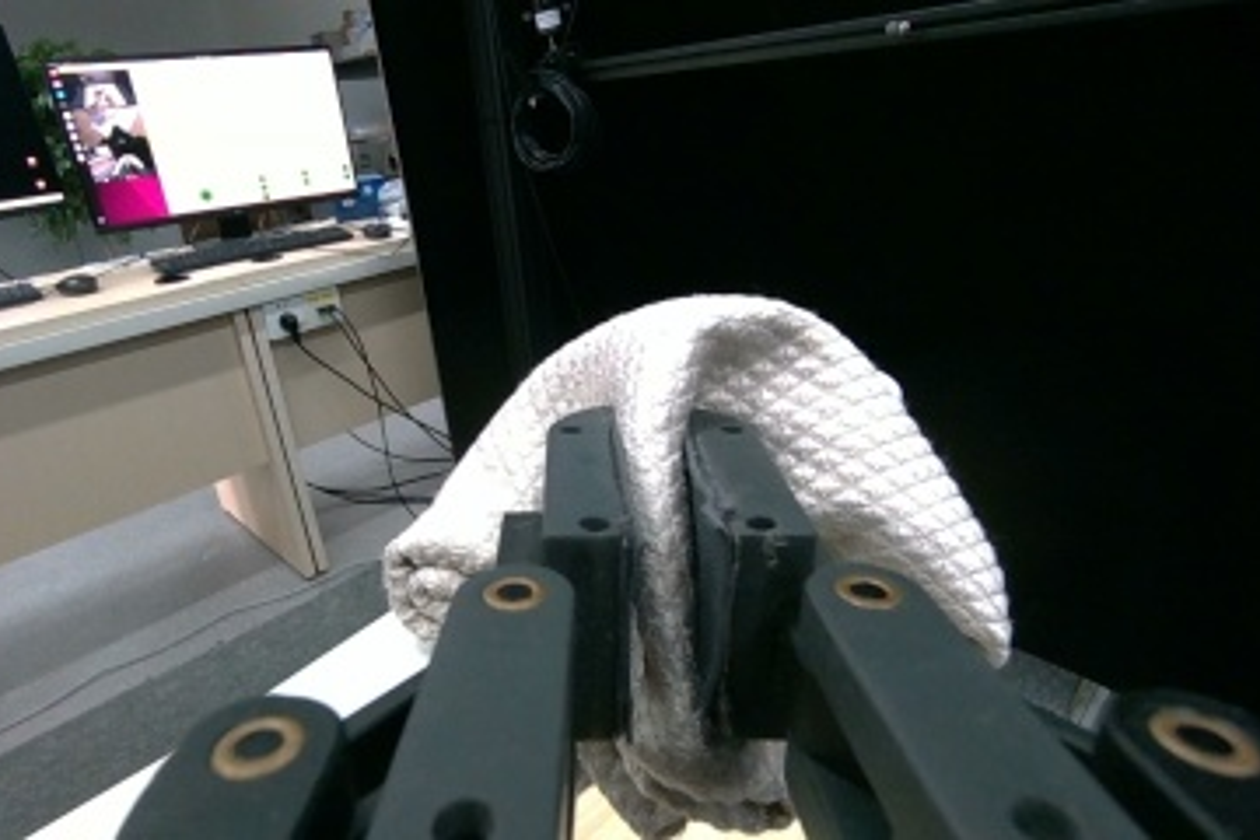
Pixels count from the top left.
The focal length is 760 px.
Query: Width of the monitor near (204, 131) please.
(A) 18 centimeters
(B) 135 centimeters
(C) 69 centimeters
(D) 36 centimeters
Result: D
Query: What's the as-the-crow-flies distance from the monitor near (204, 131) to the cloth near (736, 355)?
(A) 71 centimeters
(B) 118 centimeters
(C) 196 centimeters
Result: C
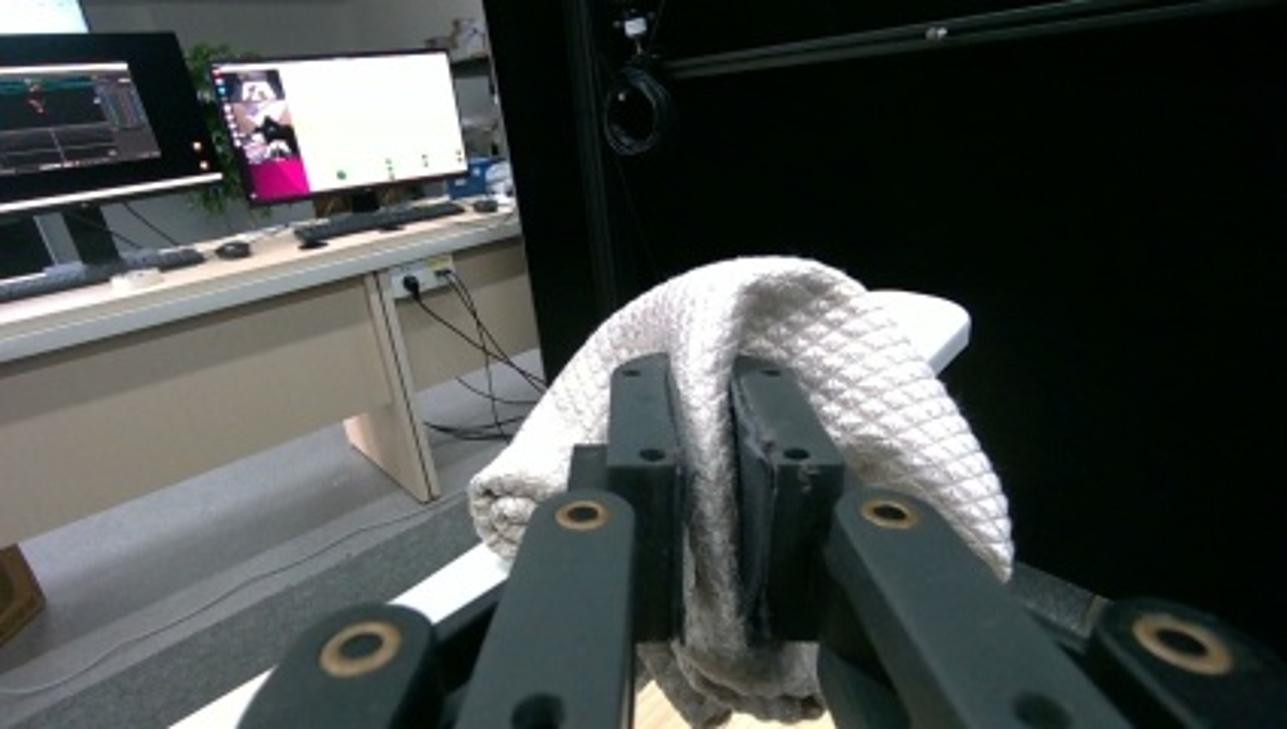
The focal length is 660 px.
Query: What's the as-the-crow-flies distance from the monitor near (341, 123) to the cloth near (769, 308)?
(A) 103 centimeters
(B) 196 centimeters
Result: B
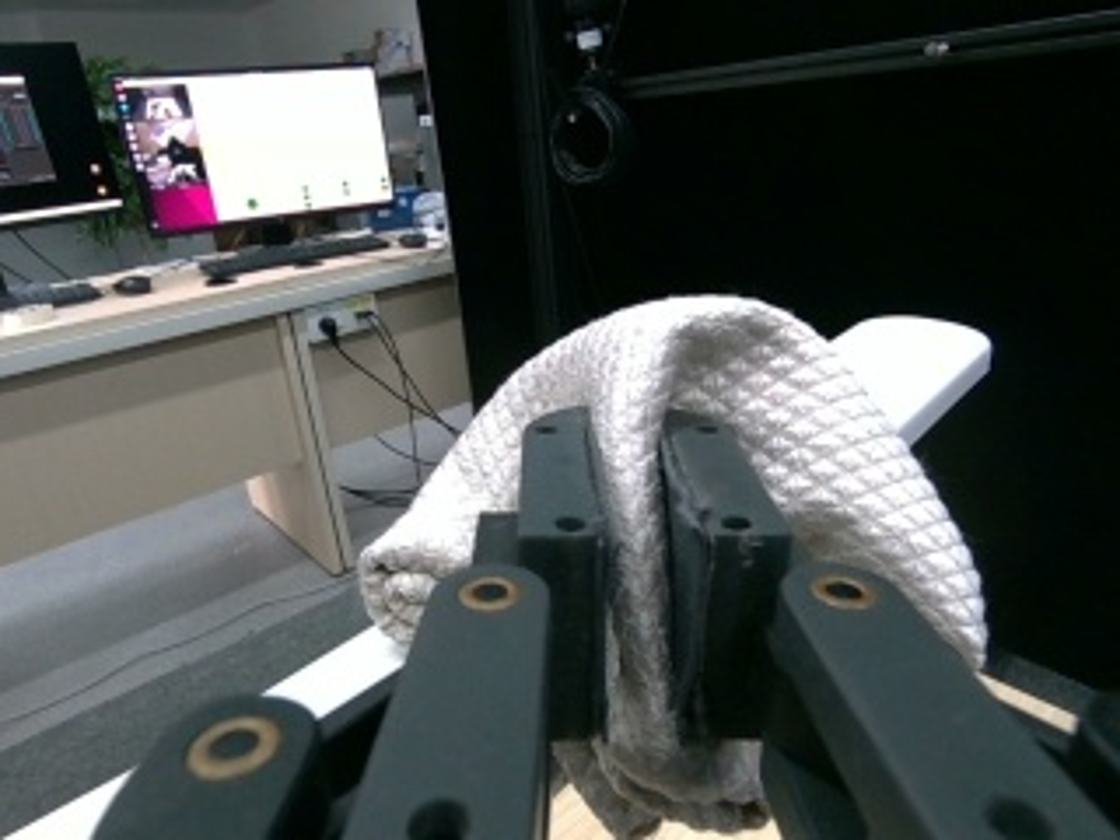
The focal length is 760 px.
Query: What's the as-the-crow-flies distance from the monitor near (253, 141) to the cloth near (712, 355)?
(A) 364 centimeters
(B) 197 centimeters
Result: B
